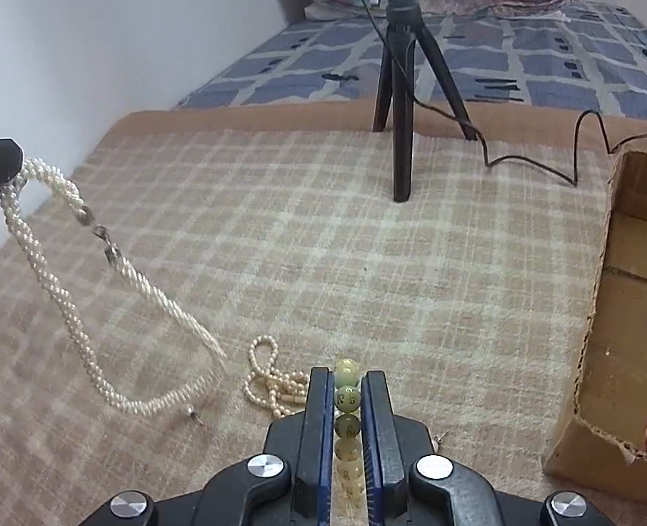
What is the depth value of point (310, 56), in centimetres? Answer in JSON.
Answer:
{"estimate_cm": 82.8}
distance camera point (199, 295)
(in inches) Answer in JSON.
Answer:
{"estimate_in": 13.6}
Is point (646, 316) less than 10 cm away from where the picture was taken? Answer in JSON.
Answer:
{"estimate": false}
